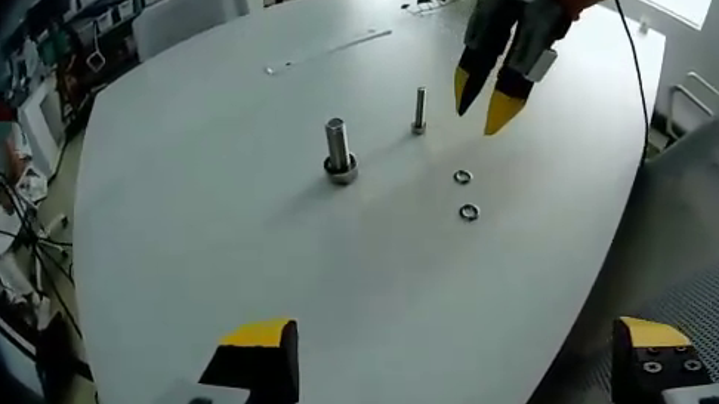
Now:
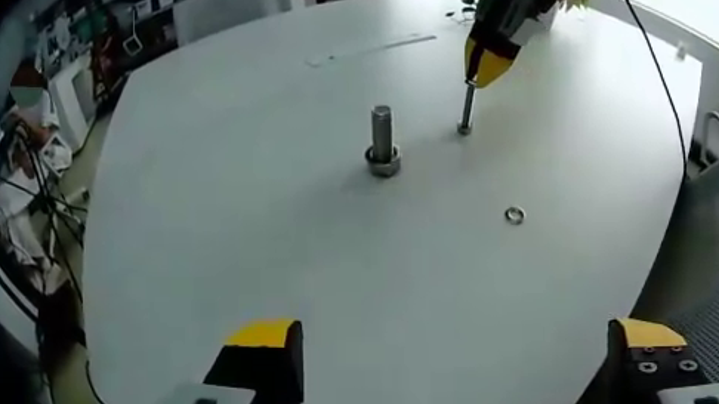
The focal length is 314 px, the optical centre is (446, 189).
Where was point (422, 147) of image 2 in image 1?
[378, 150]
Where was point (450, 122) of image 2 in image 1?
[405, 121]
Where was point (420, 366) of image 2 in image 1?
[391, 362]
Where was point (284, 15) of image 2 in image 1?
[243, 20]
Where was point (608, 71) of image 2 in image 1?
[566, 54]
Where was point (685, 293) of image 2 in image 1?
[644, 276]
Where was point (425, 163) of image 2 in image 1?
[382, 167]
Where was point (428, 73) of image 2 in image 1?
[384, 72]
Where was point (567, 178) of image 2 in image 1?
[521, 170]
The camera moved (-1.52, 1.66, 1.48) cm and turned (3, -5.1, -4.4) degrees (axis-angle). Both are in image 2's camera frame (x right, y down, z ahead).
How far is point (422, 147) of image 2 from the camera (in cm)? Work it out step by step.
Same point in image 1: (378, 150)
Lens distortion: small
With the camera's turn undone = (378, 150) rotated by (-3, 5.1, 4.4) degrees = (410, 163)
Parallax in y = 163 - 147 = 16 px
Pixels from centre = 163 - 189 = -26 px
Depth = (focal length × move down - pixels from centre × move ahead) / parallax = (314 × 1.66 - (-26) × 1.48) / 16 = (521.24 - (-38.48)) / 16 = 559.72 / 16 = 35.0 cm
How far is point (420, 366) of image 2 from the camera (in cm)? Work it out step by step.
Same point in image 1: (391, 362)
Lens distortion: too large to triangulate
Estimated depth ≈ 17.7 cm
